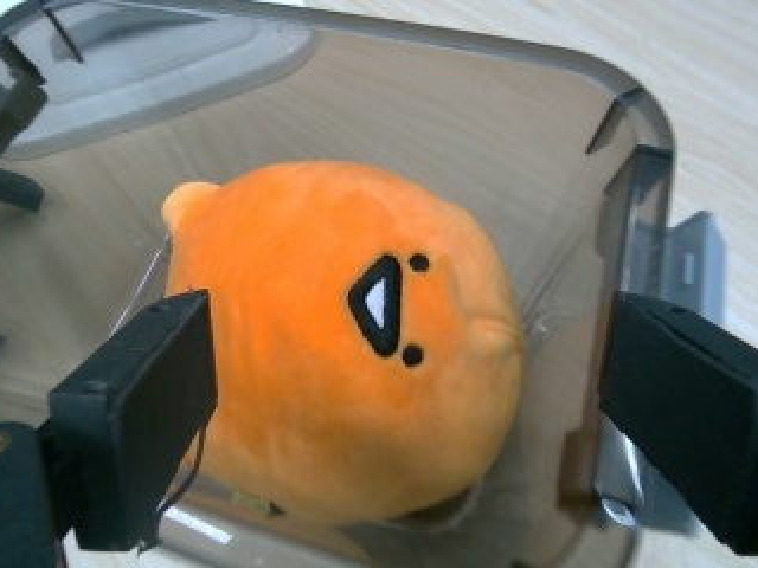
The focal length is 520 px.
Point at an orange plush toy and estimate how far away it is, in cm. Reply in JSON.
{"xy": [335, 344], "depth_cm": 13.7}
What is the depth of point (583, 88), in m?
0.153
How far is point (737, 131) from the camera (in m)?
0.298
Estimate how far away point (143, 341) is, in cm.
7.9
